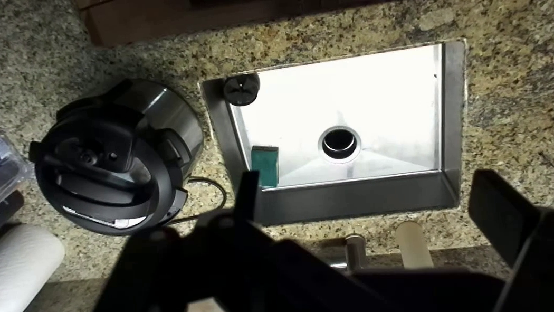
1. Distance of the spot at (x=149, y=93) from the lens?
747 mm
2. Say which is more distant from the camera: the sink located at (x=451, y=116) or the spot at (x=263, y=120).
The spot at (x=263, y=120)
3. Judging from the image, how far is the sink located at (x=451, y=116) from the spot at (x=212, y=45)?
552 mm
4. Find which of the spot at (x=485, y=215) and the spot at (x=208, y=191) lies farther from the camera.
The spot at (x=208, y=191)
5. Any idea how far the spot at (x=263, y=120) is from the spot at (x=362, y=100)?
261 mm
